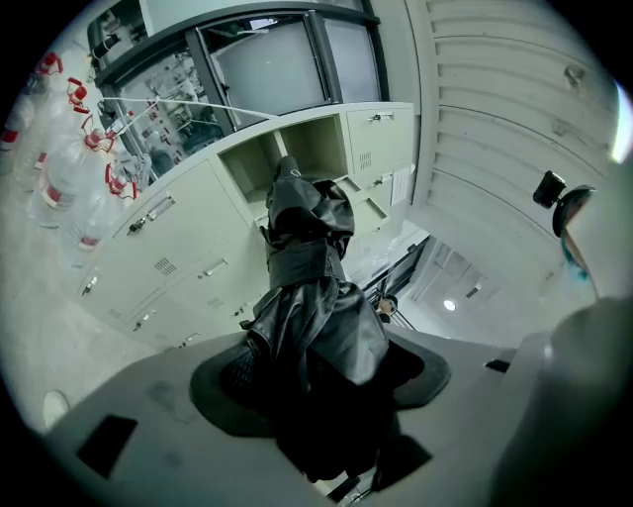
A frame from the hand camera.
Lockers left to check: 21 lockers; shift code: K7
> Estimate the distance between the camera and the surface at x=191, y=325. Use cm. Return JSON.
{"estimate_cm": 57.5}
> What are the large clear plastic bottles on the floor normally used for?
Holding water or other liquids
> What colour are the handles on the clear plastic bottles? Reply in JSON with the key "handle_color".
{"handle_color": "red"}
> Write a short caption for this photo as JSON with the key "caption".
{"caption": "Fisheye view of a pale cabinet with doors and open compartments, with a shiny black wrinkled object in front"}
> From where this photo was taken, how far away is the spot at pixel x=308, y=288? Use cm. Return JSON.
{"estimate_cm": 10.2}
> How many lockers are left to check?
21 lockers
> How far away from the viewer does the surface at x=252, y=265 sit? Use cm. Return JSON.
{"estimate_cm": 58.9}
